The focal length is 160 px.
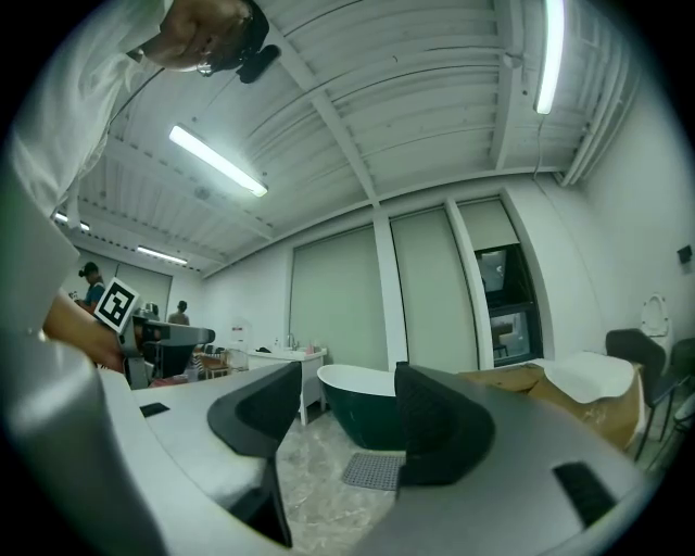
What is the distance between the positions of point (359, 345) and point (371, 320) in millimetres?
370

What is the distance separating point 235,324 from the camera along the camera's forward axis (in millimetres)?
2825

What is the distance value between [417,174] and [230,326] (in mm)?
4164

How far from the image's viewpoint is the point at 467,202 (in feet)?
6.30

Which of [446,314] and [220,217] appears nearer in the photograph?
[446,314]

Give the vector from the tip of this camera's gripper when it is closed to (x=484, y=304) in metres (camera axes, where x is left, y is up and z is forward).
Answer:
(-1.452, -0.200, 1.323)

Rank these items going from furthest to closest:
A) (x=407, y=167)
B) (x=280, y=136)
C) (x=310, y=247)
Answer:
(x=310, y=247) → (x=407, y=167) → (x=280, y=136)

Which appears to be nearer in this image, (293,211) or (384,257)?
(384,257)

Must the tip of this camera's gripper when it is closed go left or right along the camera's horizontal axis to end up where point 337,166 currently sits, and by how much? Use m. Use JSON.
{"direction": "left", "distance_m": 0.137}

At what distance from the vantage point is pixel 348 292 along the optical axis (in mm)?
2375

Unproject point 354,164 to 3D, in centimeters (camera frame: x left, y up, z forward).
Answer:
(-7.1, 133.7, 164.8)

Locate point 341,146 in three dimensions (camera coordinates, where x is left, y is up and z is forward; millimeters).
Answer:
(70, 1386, 1403)

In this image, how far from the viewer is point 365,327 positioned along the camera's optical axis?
2.12m

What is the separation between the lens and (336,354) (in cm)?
217.5

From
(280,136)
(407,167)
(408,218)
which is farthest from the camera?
(408,218)

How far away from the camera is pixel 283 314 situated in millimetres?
2595

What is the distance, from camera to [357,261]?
96.78 inches

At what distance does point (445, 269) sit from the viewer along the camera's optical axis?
1.88 m

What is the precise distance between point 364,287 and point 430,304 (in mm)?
910

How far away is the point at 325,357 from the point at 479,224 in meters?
2.87

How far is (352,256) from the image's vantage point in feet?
8.27

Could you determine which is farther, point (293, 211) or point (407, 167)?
point (293, 211)

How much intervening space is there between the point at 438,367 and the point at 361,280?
4.908 ft

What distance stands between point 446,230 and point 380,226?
3.063 ft

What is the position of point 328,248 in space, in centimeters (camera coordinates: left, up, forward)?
(34.3, 56.2, 277.2)

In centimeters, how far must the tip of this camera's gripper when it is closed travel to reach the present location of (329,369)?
177.4

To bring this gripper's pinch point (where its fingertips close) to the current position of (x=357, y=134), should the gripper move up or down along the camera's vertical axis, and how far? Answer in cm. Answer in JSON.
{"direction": "up", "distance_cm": 166.0}
